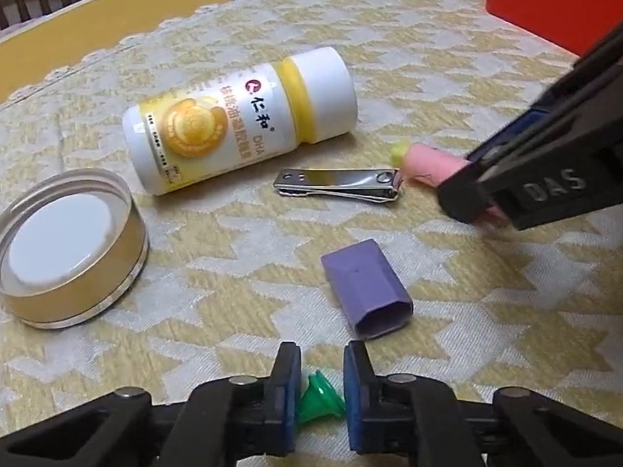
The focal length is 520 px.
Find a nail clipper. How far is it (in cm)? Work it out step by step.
Position in the image: (337, 185)
Endpoints: (274, 186), (401, 186)
Size in the image = 401 - 274 = 127 px
Real size ≈ 5.8 cm
Depth = focal length × real size / size in the image = 520 × 5.8 / 127 = 23.7 cm
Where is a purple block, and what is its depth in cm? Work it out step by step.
Position in the image: (366, 288)
Endpoints: (350, 245), (388, 334)
Size in the image = √((388 - 350)² + (334 - 245)²) = 97 px
Real size ≈ 3.6 cm
Depth = focal length × real size / size in the image = 520 × 3.6 / 97 = 19.3 cm
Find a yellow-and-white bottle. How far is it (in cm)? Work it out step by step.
Position in the image: (238, 120)
Endpoints: (130, 156), (352, 82)
Size in the image = √((352 - 130)² + (156 - 82)²) = 234 px
Real size ≈ 10.6 cm
Depth = focal length × real size / size in the image = 520 × 10.6 / 234 = 23.6 cm
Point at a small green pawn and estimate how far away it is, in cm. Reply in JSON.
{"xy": [317, 398], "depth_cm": 15.1}
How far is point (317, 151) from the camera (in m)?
0.26
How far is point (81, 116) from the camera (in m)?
0.32
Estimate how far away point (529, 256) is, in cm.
19.7
